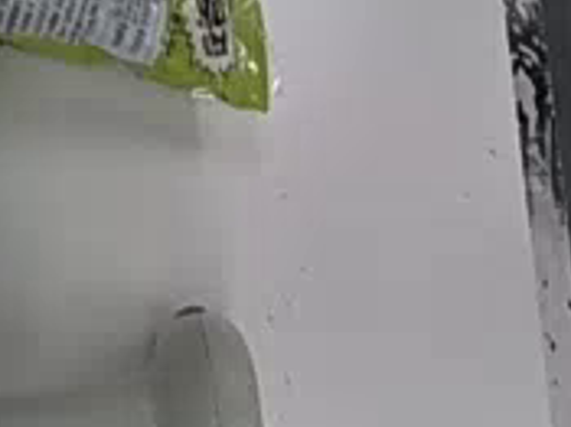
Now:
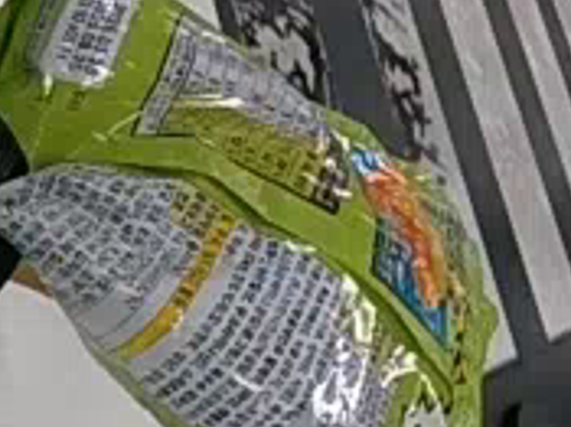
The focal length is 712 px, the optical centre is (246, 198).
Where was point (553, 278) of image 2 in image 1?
out of view
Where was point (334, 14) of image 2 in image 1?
[569, 56]
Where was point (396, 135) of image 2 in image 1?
out of view
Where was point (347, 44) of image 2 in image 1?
out of view
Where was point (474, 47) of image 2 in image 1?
out of view
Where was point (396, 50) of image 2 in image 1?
out of view
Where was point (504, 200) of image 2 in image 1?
out of view
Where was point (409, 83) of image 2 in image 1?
out of view
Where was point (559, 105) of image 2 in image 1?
out of view
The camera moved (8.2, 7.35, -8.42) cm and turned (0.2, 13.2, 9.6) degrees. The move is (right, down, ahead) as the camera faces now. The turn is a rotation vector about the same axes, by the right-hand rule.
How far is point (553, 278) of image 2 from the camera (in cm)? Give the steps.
In image 1: out of view, so can't triangulate
Depth by eye ≈ 306.5 cm
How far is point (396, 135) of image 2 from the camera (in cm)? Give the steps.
In image 1: out of view, so can't triangulate
Depth by eye ≈ 241.4 cm
